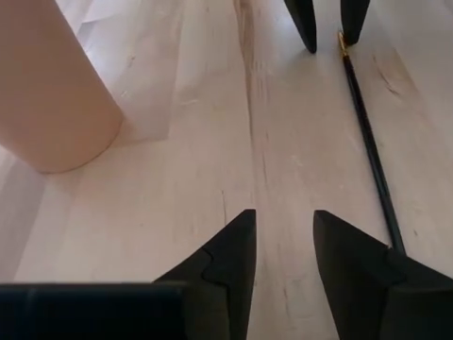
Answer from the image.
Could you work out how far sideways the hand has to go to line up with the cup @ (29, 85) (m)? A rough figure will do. Left: 0.11 metres.
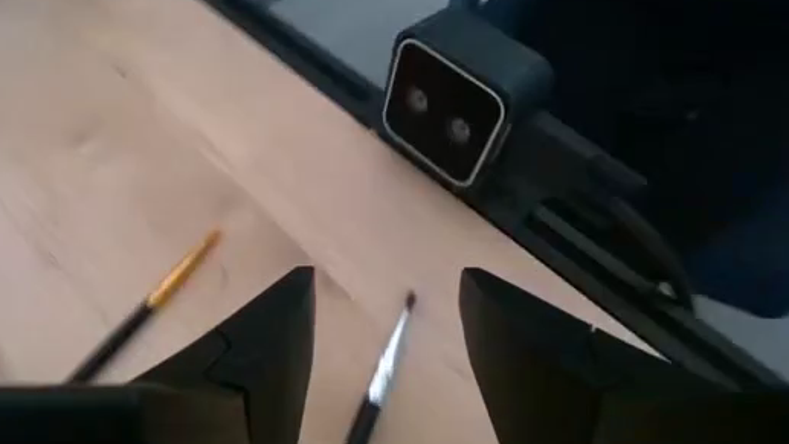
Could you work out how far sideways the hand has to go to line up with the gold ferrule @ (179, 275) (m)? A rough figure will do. Left: 0.07 metres.
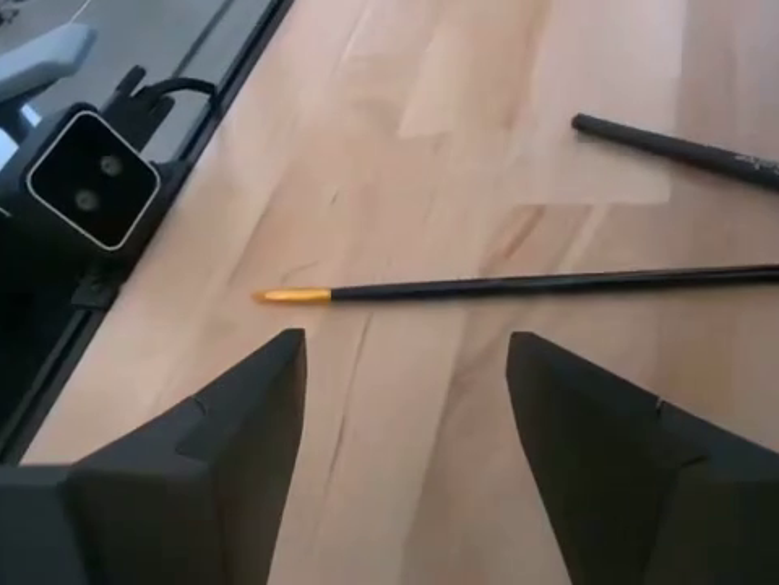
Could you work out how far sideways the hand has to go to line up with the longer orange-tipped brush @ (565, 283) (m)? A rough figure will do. Right: 0.04 metres.
